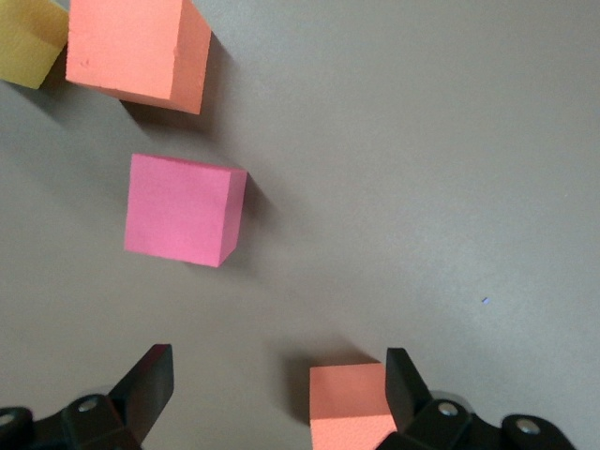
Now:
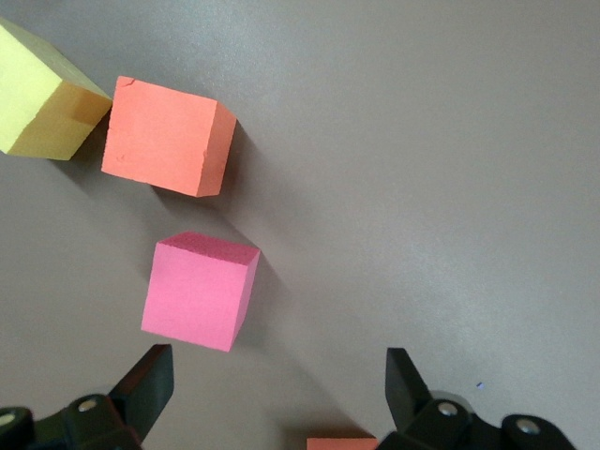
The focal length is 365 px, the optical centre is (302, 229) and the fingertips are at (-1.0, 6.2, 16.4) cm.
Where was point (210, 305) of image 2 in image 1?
[194, 218]
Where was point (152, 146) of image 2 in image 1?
[117, 47]
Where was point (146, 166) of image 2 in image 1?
[113, 69]
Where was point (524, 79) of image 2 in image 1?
out of view
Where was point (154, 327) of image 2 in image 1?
[137, 247]
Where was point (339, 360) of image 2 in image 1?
[338, 283]
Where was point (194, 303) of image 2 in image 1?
[177, 217]
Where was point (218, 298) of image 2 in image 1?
[202, 210]
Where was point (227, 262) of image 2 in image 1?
[209, 169]
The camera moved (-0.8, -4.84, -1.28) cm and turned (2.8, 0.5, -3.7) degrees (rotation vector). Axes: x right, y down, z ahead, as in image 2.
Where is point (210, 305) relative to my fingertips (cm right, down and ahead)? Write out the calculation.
Same point in image 1: (194, 218)
Lens distortion: small
Without the rotation = (194, 218) rotated by (-2.8, -0.5, 3.7) degrees = (191, 229)
Parallax in y = 229 - 305 = -76 px
Pixels from centre = 229 - 229 = 0 px
Depth = (focal length * move down - pixels from centre * move ahead) / parallax = (365 * (-4.84) - 0 * (-1.28)) / (-76) = (-1766.6 - 0) / (-76) = -1766.6 / (-76) = 23.2 cm
Right of the camera = (x - centre x) * depth / focal length = (210 - 302) * 23.2 / 365 = -5.8 cm
Down from the camera = (y - centre y) * depth / focal length = (305 - 229) * 23.2 / 365 = 4.8 cm
Offset = (right, down, depth) - fingertips = (-5.8, 4.8, 23.2) - (-1.0, 6.2, 16.4) = (-4.8, -1.4, 6.8) cm
Would the fingertips close on that exact spot? no
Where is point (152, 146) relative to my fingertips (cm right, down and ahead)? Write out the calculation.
Same point in image 1: (117, 47)
Lens distortion: small
Without the rotation = (117, 47) rotated by (-2.8, -0.5, 3.7) degrees = (129, 57)
Parallax in y = 57 - 146 = -89 px
Pixels from centre = 57 - 229 = -172 px
Depth = (focal length * move down - pixels from centre * move ahead) / parallax = (365 * (-4.84) - (-172) * (-1.28)) / (-89) = (-1766.6 - 220.16) / (-89) = -1986.76 / (-89) = 22.3 cm
Right of the camera = (x - centre x) * depth / focal length = (152 - 302) * 22.3 / 365 = -9.2 cm
Down from the camera = (y - centre y) * depth / focal length = (146 - 229) * 22.3 / 365 = -5.1 cm
Offset = (right, down, depth) - fingertips = (-9.2, -5.1, 22.3) - (-1.0, 6.2, 16.4) = (-8.2, -11.3, 5.9) cm
Would the fingertips close on that exact spot? no
